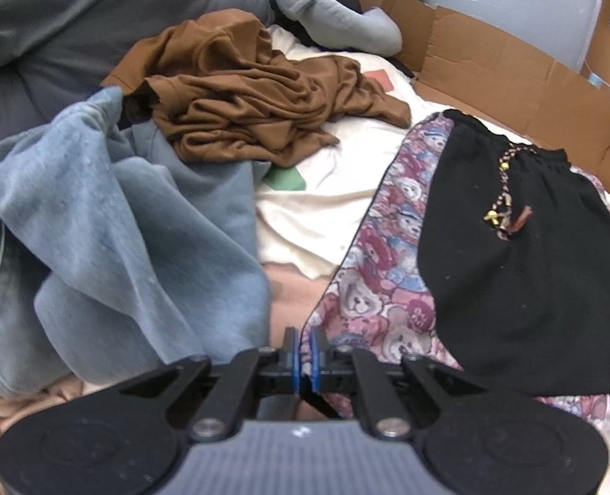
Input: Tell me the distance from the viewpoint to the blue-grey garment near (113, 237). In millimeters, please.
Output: approximately 116 mm
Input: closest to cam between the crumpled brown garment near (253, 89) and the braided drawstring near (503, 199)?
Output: the crumpled brown garment
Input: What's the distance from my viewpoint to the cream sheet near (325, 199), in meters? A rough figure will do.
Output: approximately 0.31 m
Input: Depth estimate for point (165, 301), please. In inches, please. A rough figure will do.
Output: approximately 5 in
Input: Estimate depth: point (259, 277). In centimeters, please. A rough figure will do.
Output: approximately 17 cm
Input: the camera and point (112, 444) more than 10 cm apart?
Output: nope
